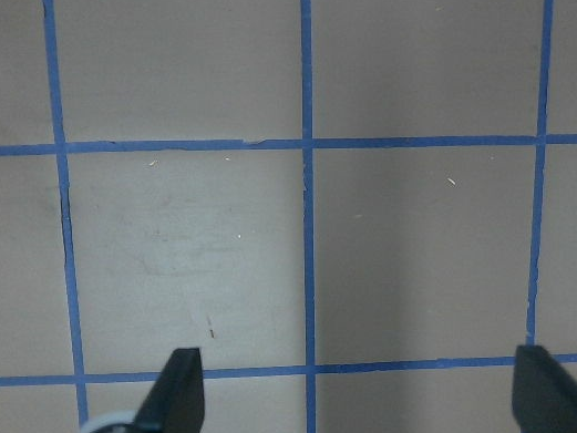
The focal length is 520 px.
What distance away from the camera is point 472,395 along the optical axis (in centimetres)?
55.2

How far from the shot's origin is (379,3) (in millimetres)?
501

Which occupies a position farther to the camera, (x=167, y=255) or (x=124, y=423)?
(x=167, y=255)

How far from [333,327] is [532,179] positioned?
25.7 cm

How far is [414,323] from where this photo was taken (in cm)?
54.1

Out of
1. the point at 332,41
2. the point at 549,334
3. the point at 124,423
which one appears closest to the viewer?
the point at 124,423

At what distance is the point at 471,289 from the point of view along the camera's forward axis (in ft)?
1.762

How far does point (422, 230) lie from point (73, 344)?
378 millimetres

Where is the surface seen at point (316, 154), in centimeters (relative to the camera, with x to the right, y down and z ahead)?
(2.8, -6.2, 51.9)

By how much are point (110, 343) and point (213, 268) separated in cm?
13.3

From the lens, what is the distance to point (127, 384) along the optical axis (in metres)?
0.548

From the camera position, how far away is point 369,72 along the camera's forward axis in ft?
1.670

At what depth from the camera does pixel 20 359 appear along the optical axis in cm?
54.4

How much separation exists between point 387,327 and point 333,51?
28.7 cm

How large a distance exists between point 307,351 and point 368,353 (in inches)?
2.57

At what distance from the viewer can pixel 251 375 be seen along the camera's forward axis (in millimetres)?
548

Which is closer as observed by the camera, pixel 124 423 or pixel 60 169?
pixel 124 423

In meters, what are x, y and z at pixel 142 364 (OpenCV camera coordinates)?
(-0.152, 0.155, 0.546)

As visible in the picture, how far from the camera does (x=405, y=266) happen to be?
53.4 centimetres

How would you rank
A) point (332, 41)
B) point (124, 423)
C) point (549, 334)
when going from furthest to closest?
point (549, 334) → point (332, 41) → point (124, 423)

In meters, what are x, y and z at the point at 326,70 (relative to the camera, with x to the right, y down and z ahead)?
(0.037, -0.143, 0.509)

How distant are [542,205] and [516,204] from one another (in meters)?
0.028

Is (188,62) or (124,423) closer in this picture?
(124,423)
